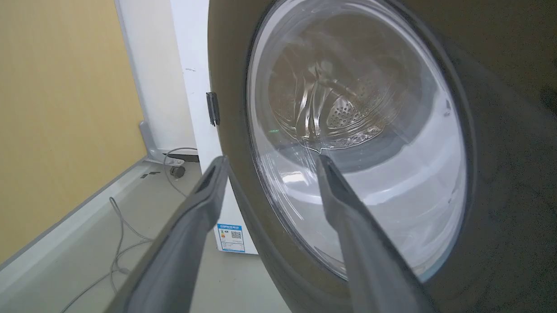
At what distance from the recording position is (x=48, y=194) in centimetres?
67.0

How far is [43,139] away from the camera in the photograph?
25.18 inches

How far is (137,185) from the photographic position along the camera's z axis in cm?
100.7

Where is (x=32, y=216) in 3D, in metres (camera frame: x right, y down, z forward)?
(-0.754, 0.186, 0.628)

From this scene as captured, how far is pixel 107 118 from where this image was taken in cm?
84.9

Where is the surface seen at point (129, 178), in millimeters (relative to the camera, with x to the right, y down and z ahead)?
(-689, 104, 1002)

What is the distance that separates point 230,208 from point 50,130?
64.6 centimetres

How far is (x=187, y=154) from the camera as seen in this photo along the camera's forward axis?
3.678ft

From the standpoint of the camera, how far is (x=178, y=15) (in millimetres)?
354

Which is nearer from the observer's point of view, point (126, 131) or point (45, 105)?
point (45, 105)

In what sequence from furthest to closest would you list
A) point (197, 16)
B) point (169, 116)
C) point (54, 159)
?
1. point (169, 116)
2. point (54, 159)
3. point (197, 16)

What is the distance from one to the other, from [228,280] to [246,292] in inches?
2.47

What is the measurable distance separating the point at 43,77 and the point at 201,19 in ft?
2.104

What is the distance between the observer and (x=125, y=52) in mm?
888

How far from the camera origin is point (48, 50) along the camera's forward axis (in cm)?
61.4

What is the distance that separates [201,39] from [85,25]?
68.9 cm

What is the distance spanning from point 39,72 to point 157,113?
46.4 cm

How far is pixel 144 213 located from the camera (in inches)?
33.28

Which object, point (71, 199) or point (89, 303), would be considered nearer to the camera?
point (89, 303)

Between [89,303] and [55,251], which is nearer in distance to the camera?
[89,303]

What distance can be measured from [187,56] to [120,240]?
2.257 feet

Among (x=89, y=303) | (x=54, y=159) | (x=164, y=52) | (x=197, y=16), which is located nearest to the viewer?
(x=197, y=16)

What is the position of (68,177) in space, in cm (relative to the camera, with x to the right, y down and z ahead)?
(-72.6, 7.5, 72.9)
